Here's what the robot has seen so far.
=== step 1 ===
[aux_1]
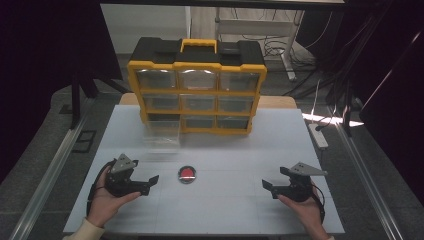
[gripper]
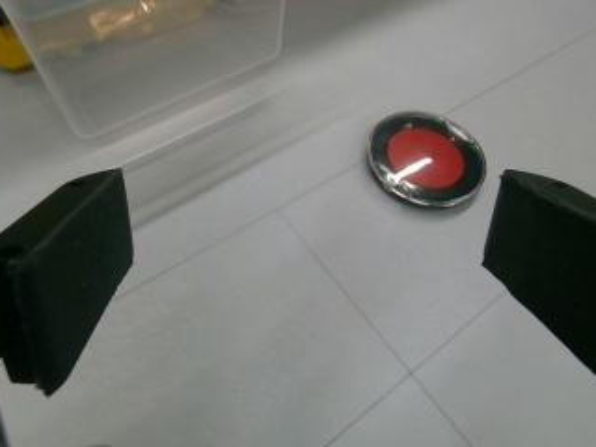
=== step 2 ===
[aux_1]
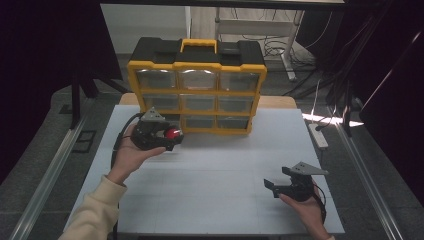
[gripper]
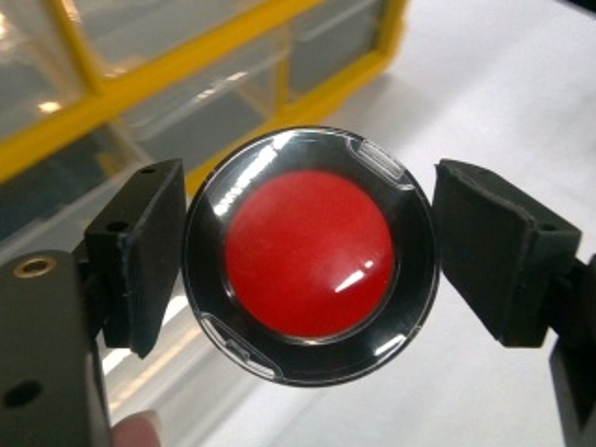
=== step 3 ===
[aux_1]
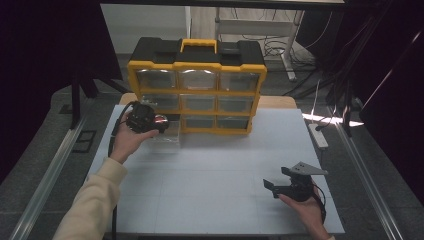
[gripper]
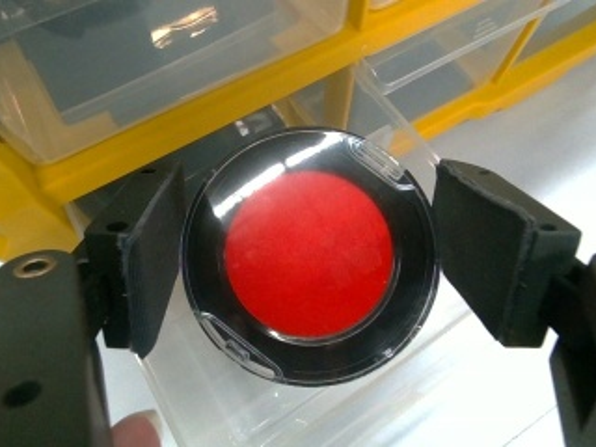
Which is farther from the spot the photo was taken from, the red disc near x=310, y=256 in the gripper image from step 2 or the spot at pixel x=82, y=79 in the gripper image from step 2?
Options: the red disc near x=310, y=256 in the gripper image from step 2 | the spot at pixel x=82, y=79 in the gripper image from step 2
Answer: the spot at pixel x=82, y=79 in the gripper image from step 2
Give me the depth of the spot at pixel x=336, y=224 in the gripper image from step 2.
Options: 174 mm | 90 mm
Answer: 90 mm
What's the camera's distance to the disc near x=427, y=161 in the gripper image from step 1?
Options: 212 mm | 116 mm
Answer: 212 mm
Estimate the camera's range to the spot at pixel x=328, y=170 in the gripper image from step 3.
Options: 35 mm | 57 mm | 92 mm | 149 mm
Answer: 92 mm
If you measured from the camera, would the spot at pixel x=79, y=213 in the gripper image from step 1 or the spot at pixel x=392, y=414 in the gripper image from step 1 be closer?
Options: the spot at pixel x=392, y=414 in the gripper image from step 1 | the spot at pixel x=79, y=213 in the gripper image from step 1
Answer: the spot at pixel x=79, y=213 in the gripper image from step 1
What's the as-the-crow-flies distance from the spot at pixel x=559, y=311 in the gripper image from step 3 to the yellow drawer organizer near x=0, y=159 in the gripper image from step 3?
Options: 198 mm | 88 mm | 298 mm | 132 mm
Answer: 132 mm
